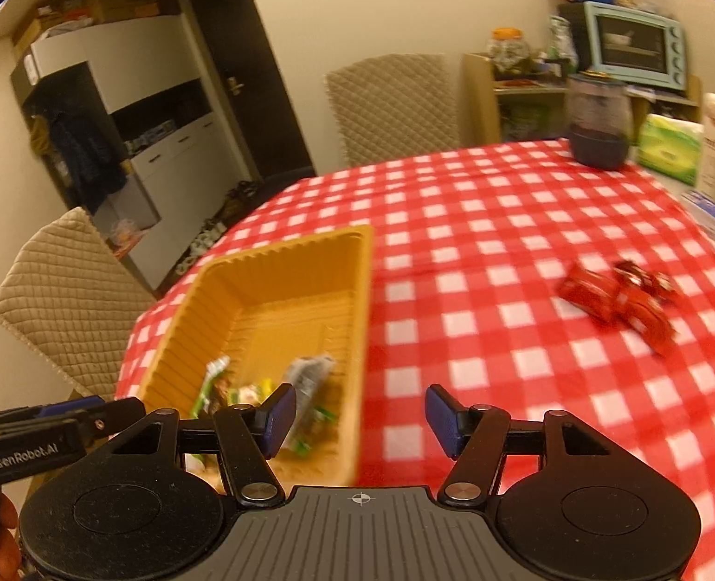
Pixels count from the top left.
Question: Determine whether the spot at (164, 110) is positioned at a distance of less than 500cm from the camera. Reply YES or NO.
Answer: YES

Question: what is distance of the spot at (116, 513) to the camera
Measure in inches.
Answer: 1.6in

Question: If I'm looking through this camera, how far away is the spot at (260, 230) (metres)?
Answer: 0.582m

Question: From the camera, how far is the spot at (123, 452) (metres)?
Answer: 0.063m

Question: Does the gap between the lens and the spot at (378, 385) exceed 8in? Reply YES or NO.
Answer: YES

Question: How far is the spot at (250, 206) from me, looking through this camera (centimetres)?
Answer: 287.4cm

